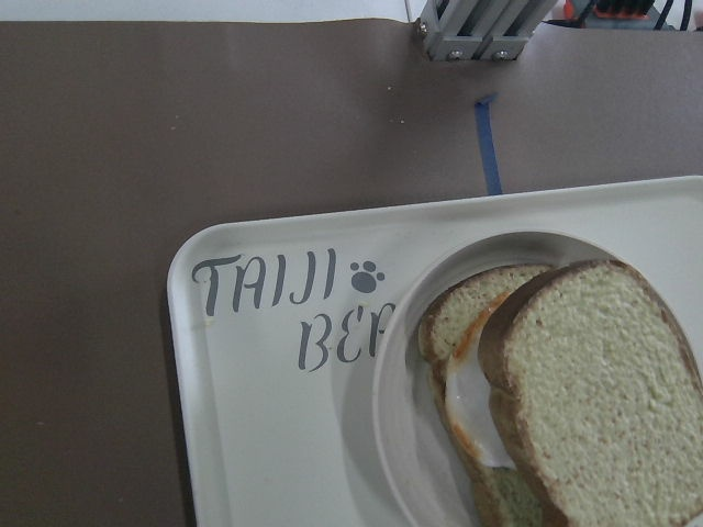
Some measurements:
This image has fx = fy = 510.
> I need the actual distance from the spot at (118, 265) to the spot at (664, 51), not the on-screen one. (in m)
About 0.413 metres
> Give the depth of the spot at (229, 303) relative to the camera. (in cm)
About 27.9 centimetres
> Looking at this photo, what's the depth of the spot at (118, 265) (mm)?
About 273 millimetres
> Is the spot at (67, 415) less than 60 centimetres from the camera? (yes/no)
Yes
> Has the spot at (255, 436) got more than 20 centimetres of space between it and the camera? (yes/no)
Yes
